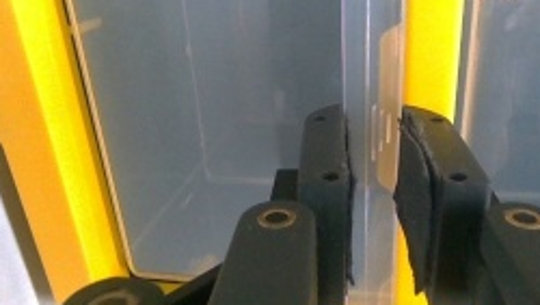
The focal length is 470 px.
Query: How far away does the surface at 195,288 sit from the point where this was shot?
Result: approx. 70mm
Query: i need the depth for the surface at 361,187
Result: approx. 93mm
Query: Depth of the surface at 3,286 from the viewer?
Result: approx. 144mm
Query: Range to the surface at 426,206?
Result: approx. 76mm
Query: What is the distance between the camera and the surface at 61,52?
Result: approx. 122mm
